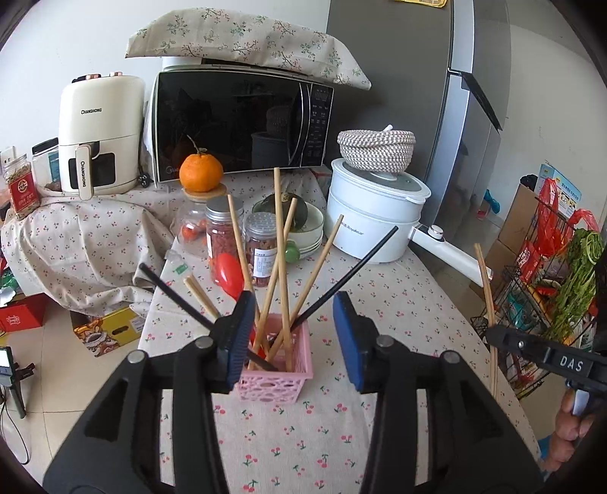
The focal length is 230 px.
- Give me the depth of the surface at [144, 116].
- 44.2cm.
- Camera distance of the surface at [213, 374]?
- 6.6cm.
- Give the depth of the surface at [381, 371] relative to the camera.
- 6.7cm.
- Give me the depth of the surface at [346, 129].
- 75.4cm.
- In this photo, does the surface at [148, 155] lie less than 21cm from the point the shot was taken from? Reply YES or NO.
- NO.
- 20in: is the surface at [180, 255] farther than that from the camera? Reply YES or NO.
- NO.
